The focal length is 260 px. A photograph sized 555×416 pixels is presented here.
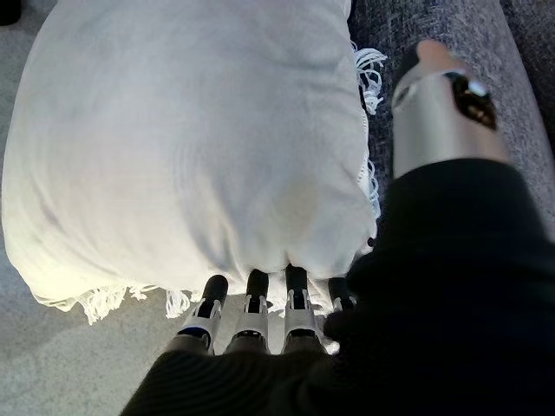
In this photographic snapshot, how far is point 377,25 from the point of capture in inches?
6.95

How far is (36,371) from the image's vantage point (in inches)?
10.77

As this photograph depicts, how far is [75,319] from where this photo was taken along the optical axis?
30.3cm

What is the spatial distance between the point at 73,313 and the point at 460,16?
0.437 m

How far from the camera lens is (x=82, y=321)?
1.007ft

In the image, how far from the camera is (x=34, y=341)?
0.907ft

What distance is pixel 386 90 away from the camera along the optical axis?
6.50 inches

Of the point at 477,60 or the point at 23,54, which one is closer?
the point at 477,60

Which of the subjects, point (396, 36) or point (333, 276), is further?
point (396, 36)

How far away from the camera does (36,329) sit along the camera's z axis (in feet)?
0.918

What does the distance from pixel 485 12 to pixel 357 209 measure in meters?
0.160

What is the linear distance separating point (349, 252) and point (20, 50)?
44.4 centimetres

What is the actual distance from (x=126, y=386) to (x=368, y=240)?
1.198 ft

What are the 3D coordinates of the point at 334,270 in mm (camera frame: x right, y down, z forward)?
(28, 26, 114)

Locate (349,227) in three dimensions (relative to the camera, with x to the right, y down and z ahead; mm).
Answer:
(33, 7, 109)

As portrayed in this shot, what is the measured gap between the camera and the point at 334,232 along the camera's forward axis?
110 millimetres

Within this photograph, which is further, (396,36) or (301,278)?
(396,36)
